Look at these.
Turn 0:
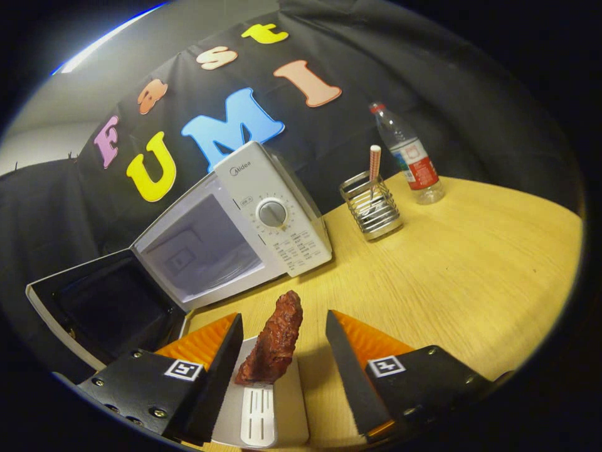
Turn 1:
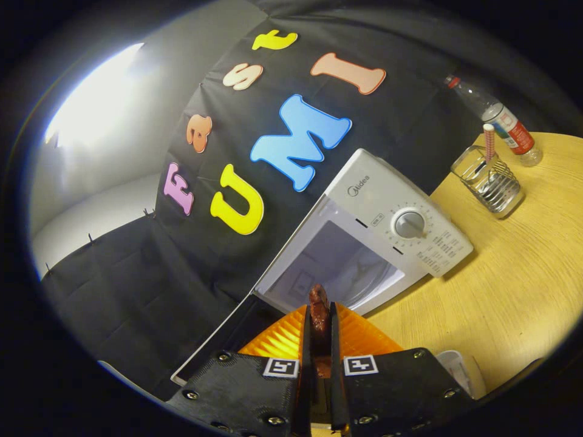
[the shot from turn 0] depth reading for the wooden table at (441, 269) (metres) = 0.19
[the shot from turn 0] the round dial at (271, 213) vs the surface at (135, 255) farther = surface at (135, 255)
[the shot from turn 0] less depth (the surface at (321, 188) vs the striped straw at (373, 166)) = striped straw at (373, 166)
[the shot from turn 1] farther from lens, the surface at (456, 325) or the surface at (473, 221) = surface at (473, 221)
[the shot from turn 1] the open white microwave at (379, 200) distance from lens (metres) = 0.21
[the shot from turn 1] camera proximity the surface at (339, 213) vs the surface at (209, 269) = surface at (339, 213)
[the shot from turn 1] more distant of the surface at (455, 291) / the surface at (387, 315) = surface at (387, 315)
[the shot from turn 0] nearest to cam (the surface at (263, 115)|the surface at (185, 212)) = surface at (185, 212)
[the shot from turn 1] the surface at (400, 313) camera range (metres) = 0.26
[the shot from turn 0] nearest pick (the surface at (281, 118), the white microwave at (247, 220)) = white microwave at (247, 220)
